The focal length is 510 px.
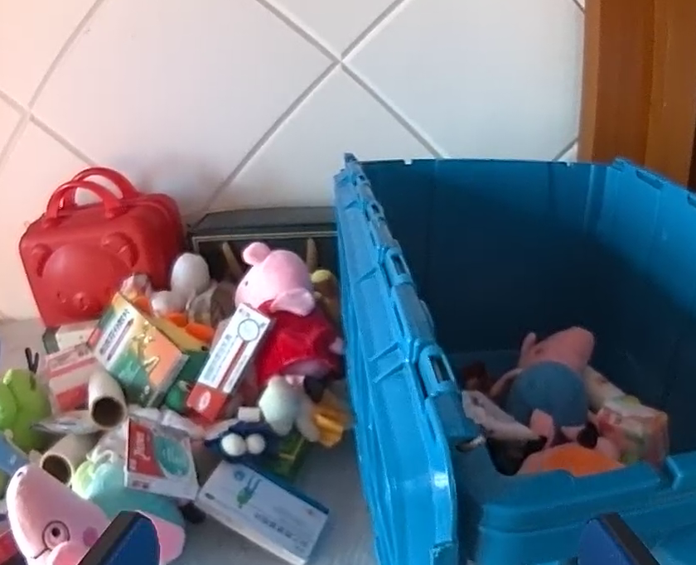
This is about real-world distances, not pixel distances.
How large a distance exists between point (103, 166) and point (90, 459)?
1.938 feet

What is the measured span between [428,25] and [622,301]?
558 millimetres

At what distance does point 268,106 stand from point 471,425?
31.35 inches

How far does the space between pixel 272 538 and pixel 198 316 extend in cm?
36.4

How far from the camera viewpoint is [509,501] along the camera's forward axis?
14.1cm

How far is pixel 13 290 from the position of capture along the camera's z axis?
932 mm

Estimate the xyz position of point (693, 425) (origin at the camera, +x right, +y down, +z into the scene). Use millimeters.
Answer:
(383, 144, 455)

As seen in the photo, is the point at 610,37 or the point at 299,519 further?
the point at 610,37

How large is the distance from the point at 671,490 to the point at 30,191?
1.062 metres

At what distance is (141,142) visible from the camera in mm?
853

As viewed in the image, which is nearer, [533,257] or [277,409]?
[277,409]

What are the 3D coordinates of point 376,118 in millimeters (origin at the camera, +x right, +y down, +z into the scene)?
(48, -291, 871)

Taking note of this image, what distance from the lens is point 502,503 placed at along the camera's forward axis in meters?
0.140

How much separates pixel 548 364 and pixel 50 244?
2.491 feet

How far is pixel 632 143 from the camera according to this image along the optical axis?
79.3 cm

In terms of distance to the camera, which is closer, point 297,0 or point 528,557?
point 528,557

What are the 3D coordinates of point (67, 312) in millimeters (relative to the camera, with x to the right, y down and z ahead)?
(-474, 35, 772)

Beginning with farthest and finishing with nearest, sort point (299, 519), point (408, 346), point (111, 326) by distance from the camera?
1. point (111, 326)
2. point (299, 519)
3. point (408, 346)

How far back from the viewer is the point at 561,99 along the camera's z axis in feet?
2.839

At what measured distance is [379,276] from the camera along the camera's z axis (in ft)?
0.965

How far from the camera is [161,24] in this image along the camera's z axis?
2.527ft

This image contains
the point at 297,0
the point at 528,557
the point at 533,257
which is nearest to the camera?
the point at 528,557

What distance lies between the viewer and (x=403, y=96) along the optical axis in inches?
33.74
